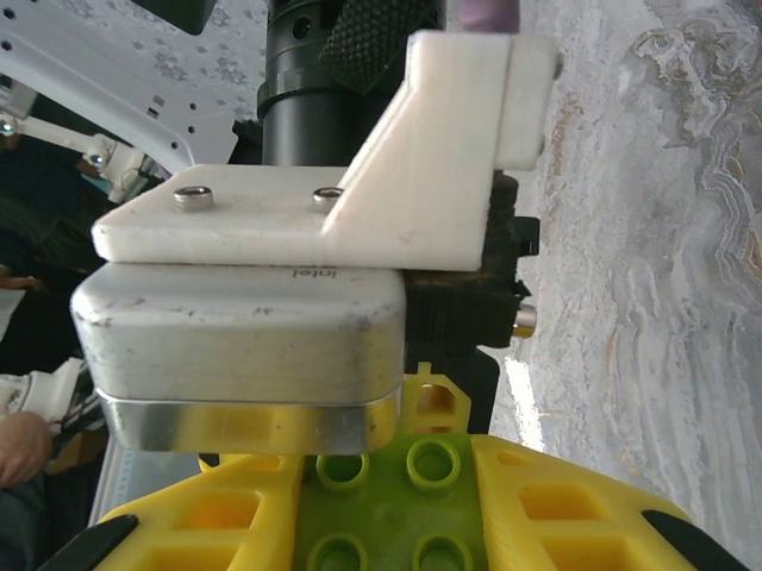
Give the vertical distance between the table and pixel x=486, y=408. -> Its height is 150 millimeters.
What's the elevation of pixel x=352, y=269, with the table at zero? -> Its height is 229 millimeters.
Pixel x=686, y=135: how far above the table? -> It's 0 millimeters up.
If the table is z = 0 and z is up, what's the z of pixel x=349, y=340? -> It's 230 millimeters up.
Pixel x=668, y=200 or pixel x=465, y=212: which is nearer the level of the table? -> It's pixel x=668, y=200.
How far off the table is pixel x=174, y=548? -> It's 234 millimeters up.
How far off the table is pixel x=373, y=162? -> It's 234 millimeters up.
